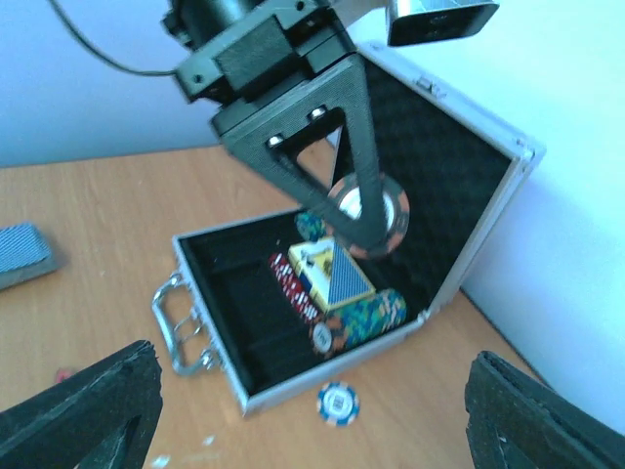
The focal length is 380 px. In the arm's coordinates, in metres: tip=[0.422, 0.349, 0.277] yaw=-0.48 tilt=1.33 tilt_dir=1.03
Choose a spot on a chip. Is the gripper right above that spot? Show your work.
Chip: pixel (337, 400)
Going straight down, the gripper lands: below the image
Offset right in the image ≈ 0.078 m
Offset up in the image ≈ 0.113 m
Image right, in the arm's axes = (cos(yaw), sin(yaw)) = (cos(-0.48), sin(-0.48)) = (0.887, -0.462)
Image up, in the arm's axes = (-sin(yaw), cos(yaw)) = (0.462, 0.887)
Move = offset right · image right + offset up · image up = 0.078 · (0.887, -0.462) + 0.113 · (0.462, 0.887) = (0.121, 0.064) m
Target = tip + move = (0.422, 0.349) + (0.121, 0.064) = (0.543, 0.413) m
Distance to move = √(0.121² + 0.064²) = 0.137 m
Lined up (within 0.02 m)? 0.137 ≥ 0.02, so no
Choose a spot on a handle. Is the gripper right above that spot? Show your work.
Handle: pixel (205, 362)
Going straight down, the gripper lands: below the image
Offset right in the image ≈ -0.046 m
Offset up in the image ≈ 0.124 m
Image right, in the arm's axes = (cos(yaw), sin(yaw)) = (cos(-0.48), sin(-0.48)) = (0.887, -0.462)
Image up, in the arm's axes = (-sin(yaw), cos(yaw)) = (0.462, 0.887)
Move = offset right · image right + offset up · image up = -0.046 · (0.887, -0.462) + 0.124 · (0.462, 0.887) = (0.016, 0.131) m
Target = tip + move = (0.422, 0.349) + (0.016, 0.131) = (0.438, 0.480) m
Distance to move = √(0.016² + 0.131²) = 0.132 m
Lined up (within 0.02 m)? 0.132 ≥ 0.02, so no
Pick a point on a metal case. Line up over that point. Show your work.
Metal case: pixel (504, 155)
Going straight down, the gripper lands: below the image
Offset right in the image ≈ 0.144 m
Offset up in the image ≈ 0.192 m
Image right, in the arm's axes = (cos(yaw), sin(yaw)) = (cos(-0.48), sin(-0.48)) = (0.887, -0.462)
Image up, in the arm's axes = (-sin(yaw), cos(yaw)) = (0.462, 0.887)
Move = offset right · image right + offset up · image up = 0.144 · (0.887, -0.462) + 0.192 · (0.462, 0.887) = (0.216, 0.104) m
Target = tip + move = (0.422, 0.349) + (0.216, 0.104) = (0.638, 0.453) m
Distance to move = √(0.216² + 0.104²) = 0.240 m
Lined up already (within 0.02 m)? 0.240 ≥ 0.02, so no
